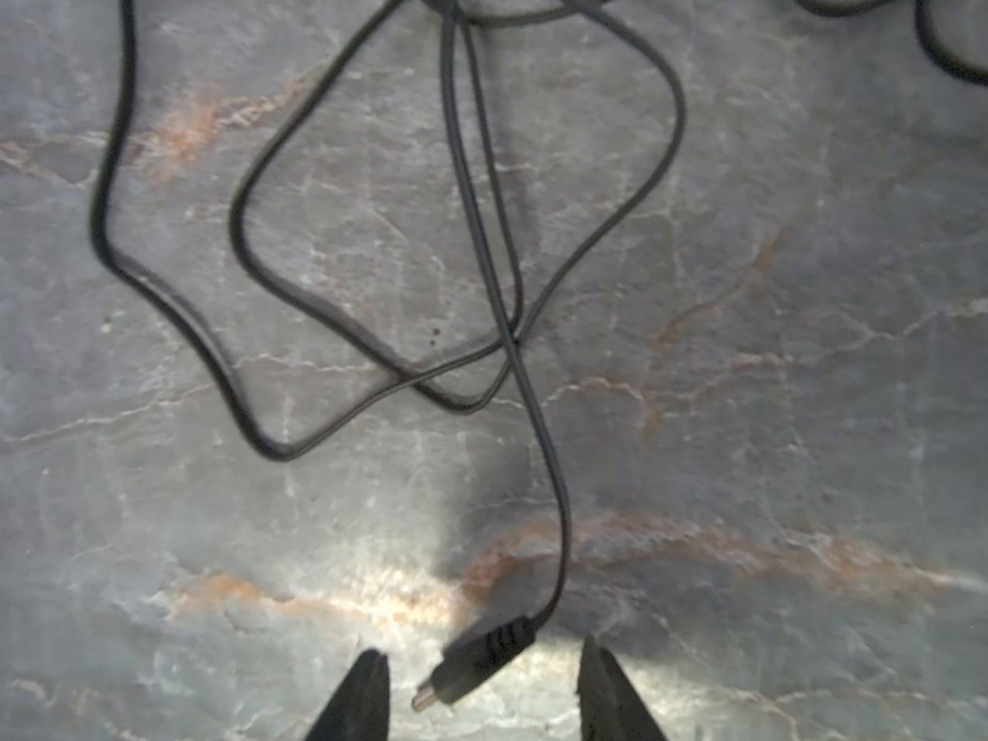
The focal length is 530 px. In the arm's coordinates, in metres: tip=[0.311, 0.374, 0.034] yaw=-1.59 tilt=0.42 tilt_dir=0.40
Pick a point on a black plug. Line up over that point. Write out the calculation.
Black plug: at (473, 664)
Going straight down, the gripper lands at: (497, 613)
Gap right in the image ≈ -0.005 m
Gap up in the image ≈ -0.011 m
Image right, in the arm's axes = (cos(yaw), sin(yaw)) = (cos(-1.59), sin(-1.59)) = (-0.019, -1.000)
Image up, in the arm's axes = (-sin(yaw), cos(yaw)) = (1.000, -0.019)
Move = gap right × image right + gap up × image up = -0.005 × (-0.019, -1.000) + (-0.011) × (1.000, -0.019) = (-0.011, 0.005) m
New position = tip + move = (0.311, 0.374) + (-0.011, 0.005) = (0.300, 0.379) m
Length of the move = √((-0.011)² + 0.005²) = 0.012 m
Lined up before the move (within 0.02 m)? 0.012 < 0.02, so yes
